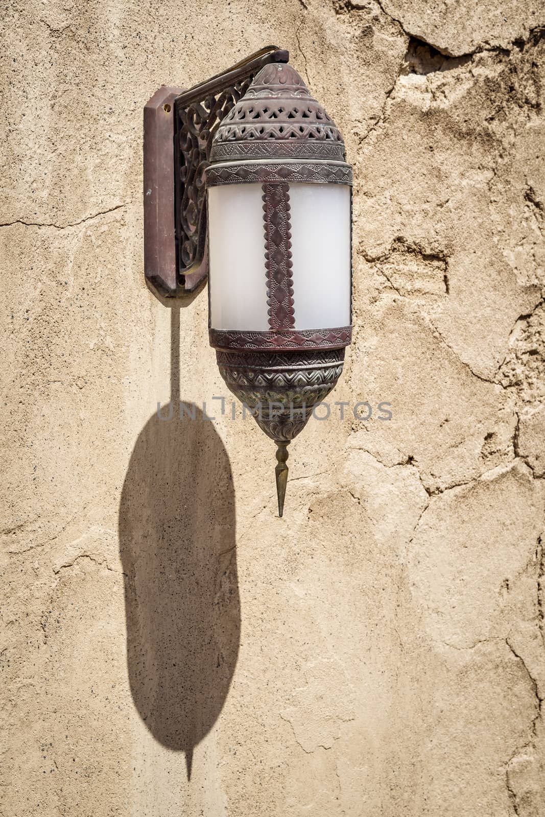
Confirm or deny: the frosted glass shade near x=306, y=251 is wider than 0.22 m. No
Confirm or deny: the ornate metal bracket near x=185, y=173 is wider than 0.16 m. No
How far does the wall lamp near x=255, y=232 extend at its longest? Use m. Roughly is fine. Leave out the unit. 0.5
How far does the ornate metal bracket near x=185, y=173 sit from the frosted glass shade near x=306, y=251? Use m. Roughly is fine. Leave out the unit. 0.3
